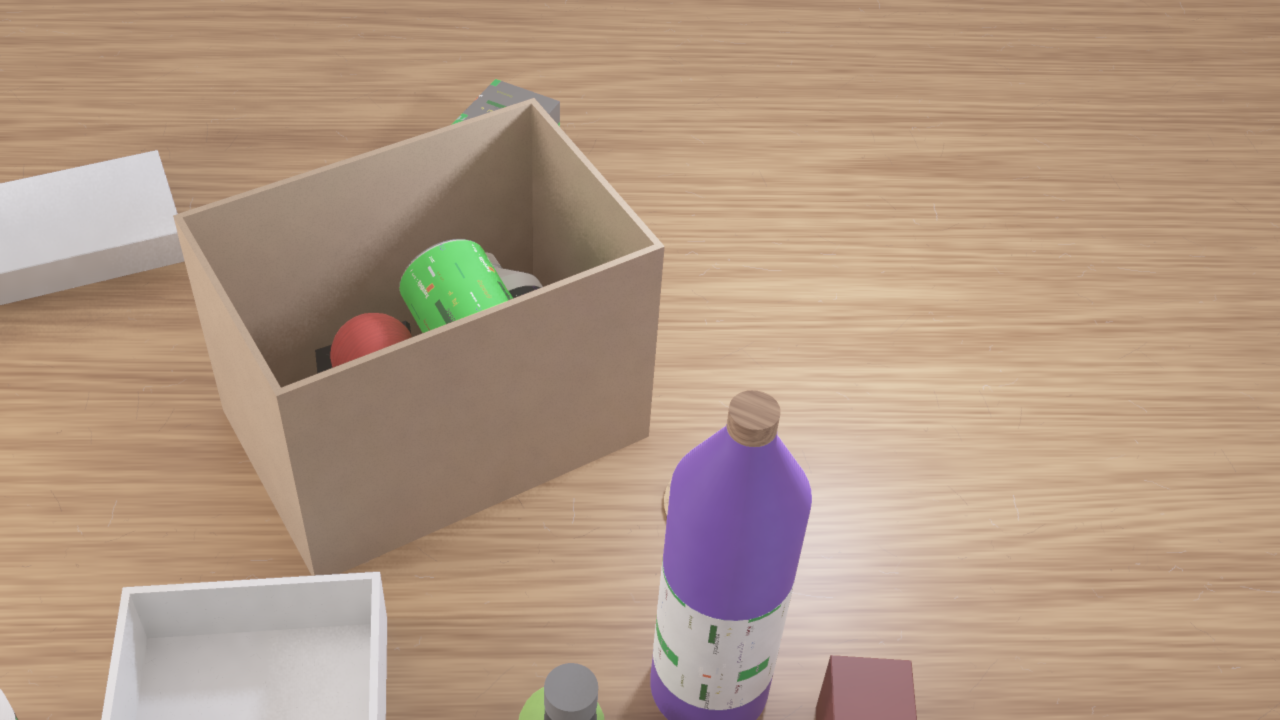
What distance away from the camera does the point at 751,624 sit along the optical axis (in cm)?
91.8

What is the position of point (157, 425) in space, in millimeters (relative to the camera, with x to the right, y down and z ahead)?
(-403, 55, 1194)

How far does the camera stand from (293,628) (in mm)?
1065

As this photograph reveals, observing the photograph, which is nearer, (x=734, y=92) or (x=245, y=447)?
(x=245, y=447)

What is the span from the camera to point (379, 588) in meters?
1.02

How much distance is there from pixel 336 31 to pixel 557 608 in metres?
0.79

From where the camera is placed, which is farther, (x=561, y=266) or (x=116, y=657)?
(x=561, y=266)

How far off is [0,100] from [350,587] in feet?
2.50

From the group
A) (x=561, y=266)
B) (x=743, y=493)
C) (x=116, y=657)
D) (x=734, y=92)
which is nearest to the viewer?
(x=743, y=493)

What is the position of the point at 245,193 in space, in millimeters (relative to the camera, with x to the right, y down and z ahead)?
(-294, -124, 1066)

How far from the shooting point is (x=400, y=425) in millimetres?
1023

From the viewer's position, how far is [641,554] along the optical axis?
3.706 ft

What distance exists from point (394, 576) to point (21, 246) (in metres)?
0.48

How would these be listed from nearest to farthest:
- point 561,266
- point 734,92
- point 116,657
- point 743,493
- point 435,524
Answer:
point 743,493 → point 116,657 → point 435,524 → point 561,266 → point 734,92

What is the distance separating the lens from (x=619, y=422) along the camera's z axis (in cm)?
117.3

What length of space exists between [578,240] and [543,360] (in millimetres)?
151

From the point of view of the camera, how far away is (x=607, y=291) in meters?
1.05

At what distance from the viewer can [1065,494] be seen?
119.1 centimetres

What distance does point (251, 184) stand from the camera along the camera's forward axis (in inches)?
55.22

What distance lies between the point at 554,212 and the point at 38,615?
0.51m

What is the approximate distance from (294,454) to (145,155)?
1.710 ft

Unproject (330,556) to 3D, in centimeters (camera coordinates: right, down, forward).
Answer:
(-23.4, 14.9, 108.3)

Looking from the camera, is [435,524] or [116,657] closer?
[116,657]
